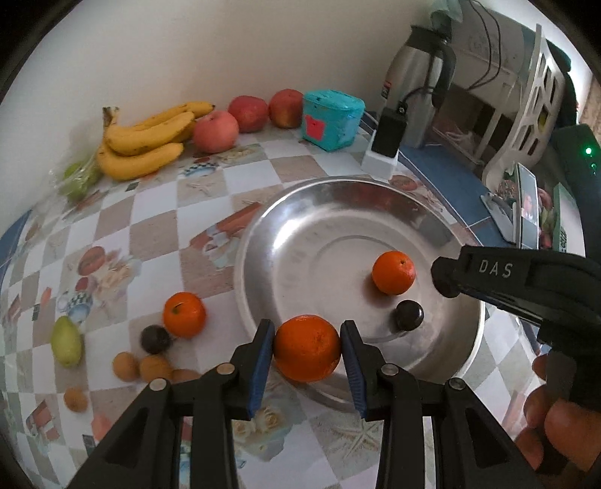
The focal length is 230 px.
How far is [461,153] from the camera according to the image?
437 millimetres

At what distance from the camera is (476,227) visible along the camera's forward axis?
0.920 feet

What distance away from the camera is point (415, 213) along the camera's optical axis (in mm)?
241

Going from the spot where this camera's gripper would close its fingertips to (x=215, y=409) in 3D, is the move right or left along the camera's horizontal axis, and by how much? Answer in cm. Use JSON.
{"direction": "left", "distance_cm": 2.6}

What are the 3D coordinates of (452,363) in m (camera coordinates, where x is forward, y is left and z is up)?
(0.150, -0.122, -0.082)

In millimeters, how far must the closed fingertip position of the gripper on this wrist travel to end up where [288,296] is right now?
68

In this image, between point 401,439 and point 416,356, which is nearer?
point 401,439

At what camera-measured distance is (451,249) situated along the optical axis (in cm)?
21.8

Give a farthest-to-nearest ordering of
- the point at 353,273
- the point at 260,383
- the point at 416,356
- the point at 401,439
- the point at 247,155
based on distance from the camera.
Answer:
the point at 247,155
the point at 353,273
the point at 416,356
the point at 260,383
the point at 401,439

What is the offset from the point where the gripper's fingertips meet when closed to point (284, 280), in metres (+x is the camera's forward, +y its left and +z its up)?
(0.074, 0.018, 0.021)

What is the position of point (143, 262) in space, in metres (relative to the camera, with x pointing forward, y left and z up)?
(0.200, 0.169, 0.002)

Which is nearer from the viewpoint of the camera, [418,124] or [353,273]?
[353,273]

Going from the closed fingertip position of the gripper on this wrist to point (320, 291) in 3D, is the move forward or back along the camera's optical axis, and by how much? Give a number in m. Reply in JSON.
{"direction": "forward", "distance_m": 0.073}

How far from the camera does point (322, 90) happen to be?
0.290 metres

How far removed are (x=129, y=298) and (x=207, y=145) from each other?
0.782ft

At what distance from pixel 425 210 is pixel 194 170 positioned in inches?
12.08

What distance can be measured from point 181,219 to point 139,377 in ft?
0.568

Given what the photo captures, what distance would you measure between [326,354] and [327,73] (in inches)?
20.86

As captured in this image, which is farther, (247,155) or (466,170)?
(466,170)

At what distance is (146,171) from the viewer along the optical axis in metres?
0.268

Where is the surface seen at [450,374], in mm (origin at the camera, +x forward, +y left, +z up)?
(138, -114, -85)

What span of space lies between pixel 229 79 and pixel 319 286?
16.49 inches

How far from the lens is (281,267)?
0.210m

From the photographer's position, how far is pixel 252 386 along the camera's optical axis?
71mm

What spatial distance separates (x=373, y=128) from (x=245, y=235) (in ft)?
1.288

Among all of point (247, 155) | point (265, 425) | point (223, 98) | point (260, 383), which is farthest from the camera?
point (223, 98)

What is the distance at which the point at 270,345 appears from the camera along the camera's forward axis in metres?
0.107
